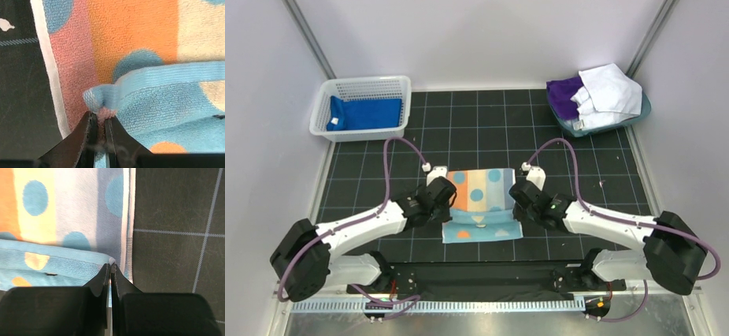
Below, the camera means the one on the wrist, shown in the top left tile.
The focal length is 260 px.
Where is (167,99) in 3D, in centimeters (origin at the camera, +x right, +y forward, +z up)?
(3.8, 18.1, -1.1)

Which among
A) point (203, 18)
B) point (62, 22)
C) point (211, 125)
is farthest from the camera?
point (211, 125)

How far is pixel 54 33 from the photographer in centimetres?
15.5

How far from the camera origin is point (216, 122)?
0.680 feet

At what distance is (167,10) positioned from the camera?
0.172 m

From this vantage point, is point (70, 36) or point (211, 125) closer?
point (70, 36)

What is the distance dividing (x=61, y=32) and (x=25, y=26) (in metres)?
0.028

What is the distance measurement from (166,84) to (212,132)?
67 mm

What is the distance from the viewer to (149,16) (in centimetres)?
17.0

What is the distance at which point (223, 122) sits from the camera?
0.209 metres

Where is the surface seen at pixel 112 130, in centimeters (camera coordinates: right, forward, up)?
(0.0, 11.4, -2.1)

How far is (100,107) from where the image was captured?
15.5 cm

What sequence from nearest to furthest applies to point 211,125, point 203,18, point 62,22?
1. point 62,22
2. point 203,18
3. point 211,125

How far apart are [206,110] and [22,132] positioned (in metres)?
0.138

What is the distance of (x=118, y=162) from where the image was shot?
77 mm

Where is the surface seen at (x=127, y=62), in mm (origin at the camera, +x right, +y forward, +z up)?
(10, 176, 15)

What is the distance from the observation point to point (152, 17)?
171 mm

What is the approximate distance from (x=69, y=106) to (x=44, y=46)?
0.042m

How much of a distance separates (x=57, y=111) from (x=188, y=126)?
0.104 meters

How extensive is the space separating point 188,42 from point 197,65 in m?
0.018

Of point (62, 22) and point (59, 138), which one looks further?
point (59, 138)

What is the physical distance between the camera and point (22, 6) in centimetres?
16.1

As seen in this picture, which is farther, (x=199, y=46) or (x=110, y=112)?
(x=199, y=46)
